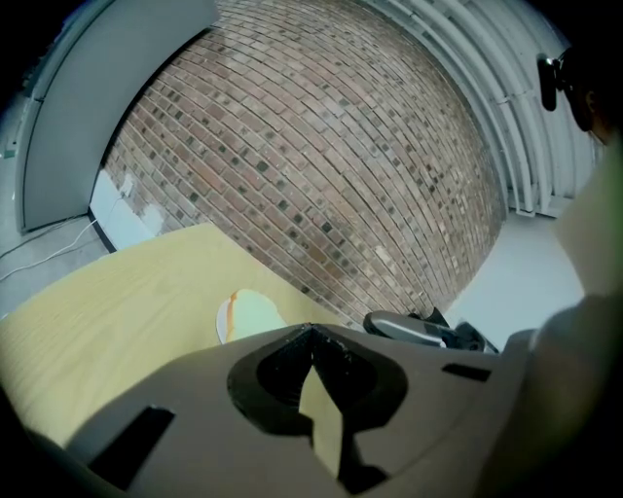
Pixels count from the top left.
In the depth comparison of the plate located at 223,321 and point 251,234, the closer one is the plate located at 223,321.
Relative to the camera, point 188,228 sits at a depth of 12 inches.
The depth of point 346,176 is 24 inches.
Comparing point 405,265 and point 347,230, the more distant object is point 405,265.
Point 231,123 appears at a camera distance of 19 inches.
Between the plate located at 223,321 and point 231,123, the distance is 30 inches.
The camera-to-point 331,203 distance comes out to 25 inches.
